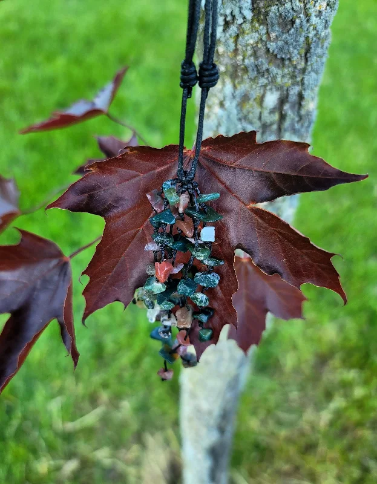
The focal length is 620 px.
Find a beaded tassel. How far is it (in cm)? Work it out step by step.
Location: (177, 289)
Endpoints: (168, 378), (184, 180)
Size in the image = sqrt((184 - 168)**2 + (378 - 180)**2) = 199 px
Physical size ~ 7.8 cm
Depth = focal length * physical size / size in the image = 620 * 7.8 / 199 = 24.3 cm
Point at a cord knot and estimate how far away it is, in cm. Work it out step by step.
Location: (188, 76)
Endpoints: (187, 62), (189, 97)
Size in the image = sqrt((189 - 187)**2 + (97 - 62)**2) = 35 px
Physical size ~ 1.3 cm
Depth = focal length * physical size / size in the image = 620 * 1.3 / 35 = 23.0 cm
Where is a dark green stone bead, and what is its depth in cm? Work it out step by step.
Location: (203, 215)
Endpoints: (185, 211), (222, 218)
Size in the image = sqrt((222 - 185)**2 + (218 - 211)**2) = 38 px
Physical size ~ 1.4 cm
Depth = focal length * physical size / size in the image = 620 * 1.4 / 38 = 22.8 cm
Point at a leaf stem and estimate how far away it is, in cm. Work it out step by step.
Location: (44, 201)
Endpoints: (21, 215), (69, 185)
Size in the image = sqrt((69 - 21)**2 + (215 - 185)**2) = 57 px
Physical size ~ 3.0 cm
Depth = focal length * physical size / size in the image = 620 * 3.0 / 57 = 32.6 cm
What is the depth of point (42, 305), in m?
0.290
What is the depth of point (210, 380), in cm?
44.0
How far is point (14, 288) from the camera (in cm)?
28.8
